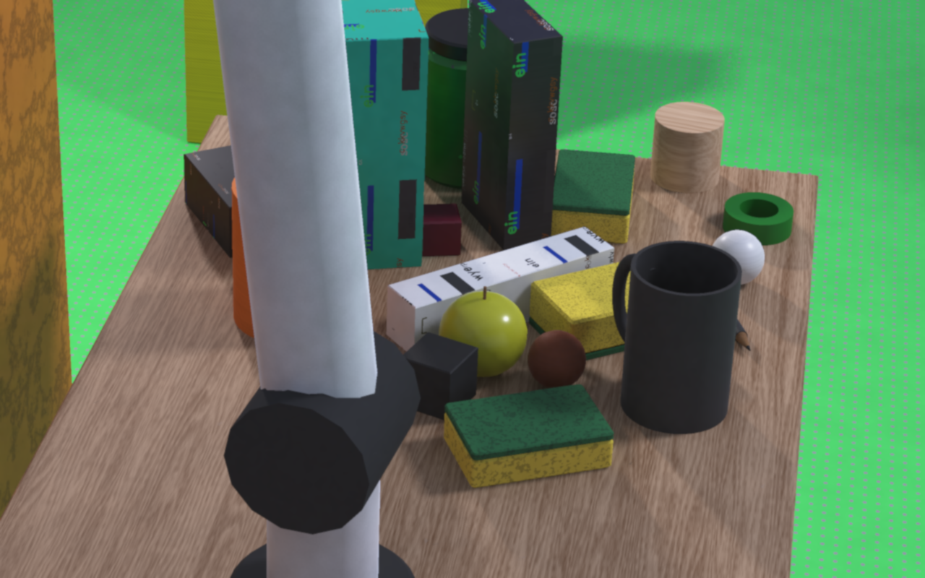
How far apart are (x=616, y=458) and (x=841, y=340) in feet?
5.953

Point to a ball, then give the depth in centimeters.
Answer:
(556, 359), 184.3 centimeters

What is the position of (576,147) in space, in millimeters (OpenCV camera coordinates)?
(180, -223, 4039)

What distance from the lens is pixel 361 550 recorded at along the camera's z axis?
1558 mm

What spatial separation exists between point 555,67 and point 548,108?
3.5 centimetres

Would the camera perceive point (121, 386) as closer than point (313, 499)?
No

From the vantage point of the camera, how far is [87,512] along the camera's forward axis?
5.633 ft

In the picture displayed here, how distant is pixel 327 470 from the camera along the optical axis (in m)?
1.494

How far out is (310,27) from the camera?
1387mm

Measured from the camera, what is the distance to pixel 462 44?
6.777 ft

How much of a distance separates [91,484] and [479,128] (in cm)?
47.9

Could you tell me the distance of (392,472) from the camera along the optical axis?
1771mm

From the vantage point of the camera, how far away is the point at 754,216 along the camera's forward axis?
2.103 metres

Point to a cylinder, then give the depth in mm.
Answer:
[686, 147], 2118 mm

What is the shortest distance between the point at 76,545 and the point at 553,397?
0.353 meters

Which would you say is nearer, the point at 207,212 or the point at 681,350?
the point at 681,350

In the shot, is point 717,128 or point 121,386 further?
point 717,128

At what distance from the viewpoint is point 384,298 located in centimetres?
197.5

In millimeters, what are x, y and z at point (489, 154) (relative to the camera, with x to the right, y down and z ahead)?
(22, -107, 2036)
